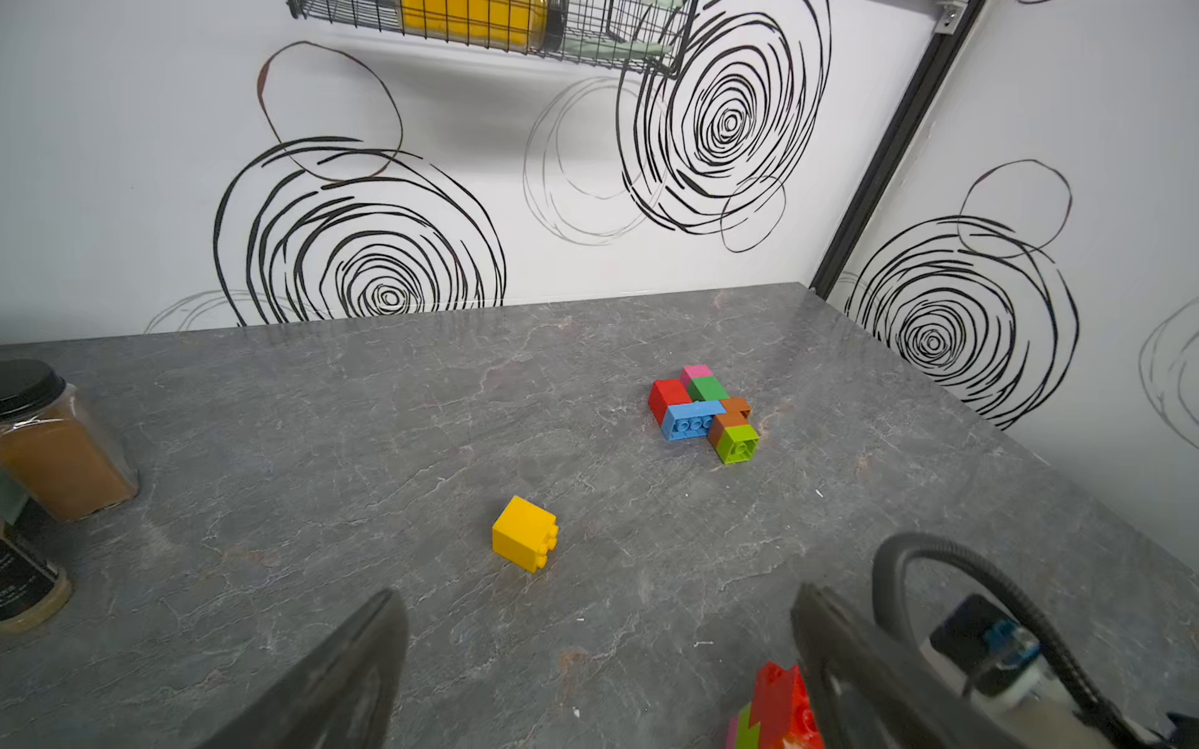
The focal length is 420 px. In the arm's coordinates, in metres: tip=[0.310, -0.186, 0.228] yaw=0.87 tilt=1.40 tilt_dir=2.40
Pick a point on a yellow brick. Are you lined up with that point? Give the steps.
Yellow brick: pixel (522, 532)
Spot straight below the gripper: below the image
Offset right in the image ≈ -0.020 m
Offset up in the image ≈ 0.143 m
Image right, in the arm's axes = (cos(yaw), sin(yaw)) = (cos(0.87), sin(0.87)) = (0.645, 0.764)
Image up, in the arm's axes = (-sin(yaw), cos(yaw)) = (-0.764, 0.645)
Move = offset right * image right + offset up * image up = -0.020 * (0.645, 0.764) + 0.143 * (-0.764, 0.645) = (-0.122, 0.077) m
Target = tip + move = (0.310, -0.186) + (-0.122, 0.077) = (0.188, -0.109) m
Distance to move = sqrt((-0.122)^2 + 0.077^2) = 0.144 m
Lined up (within 0.02 m)? 0.144 >= 0.02, so no
